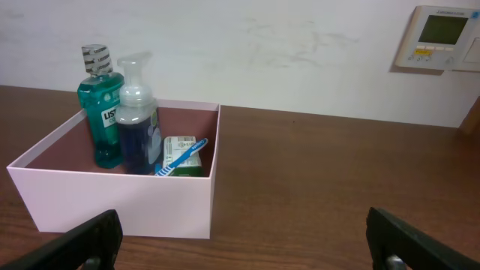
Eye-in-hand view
What is the separation between the fingertips and the blue toothbrush?
27.6 cm

